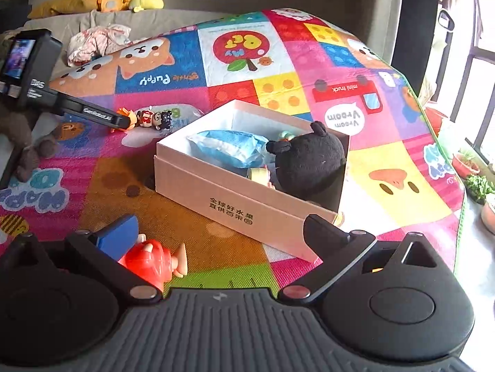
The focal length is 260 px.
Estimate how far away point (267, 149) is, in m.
0.314
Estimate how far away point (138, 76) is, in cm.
52.2
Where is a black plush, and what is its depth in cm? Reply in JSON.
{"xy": [310, 161], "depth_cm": 26.7}
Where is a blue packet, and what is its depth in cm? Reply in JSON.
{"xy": [236, 149], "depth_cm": 30.4}
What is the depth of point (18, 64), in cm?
17.0
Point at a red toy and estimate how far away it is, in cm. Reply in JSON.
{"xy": [151, 260], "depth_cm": 17.7}
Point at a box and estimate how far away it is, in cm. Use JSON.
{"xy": [264, 213], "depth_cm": 23.6}
